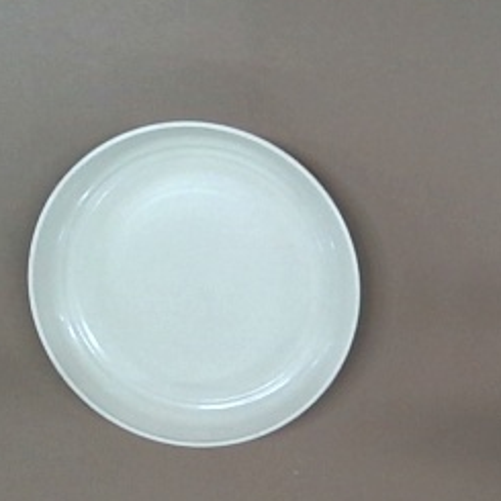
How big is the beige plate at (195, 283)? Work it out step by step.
Physical size ≈ 20.0 cm
Opposite edges: (75, 165), (314, 404)
Size in the image = √((314 − 75)² + (404 − 165)²) = 338 px
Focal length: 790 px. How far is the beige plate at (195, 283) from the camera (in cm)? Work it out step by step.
Distance from the camera = focal length × physical size / size in the image = 790 × 20.0 / 338 = 46.7 cm
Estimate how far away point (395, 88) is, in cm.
45.9
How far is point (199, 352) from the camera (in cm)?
50.1
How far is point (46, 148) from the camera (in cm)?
47.4
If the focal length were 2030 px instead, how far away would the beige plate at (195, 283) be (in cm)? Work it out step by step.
Distance from the camera = focal length × physical size / size in the image = 2030 × 20.0 / 338 = 120.1 cm
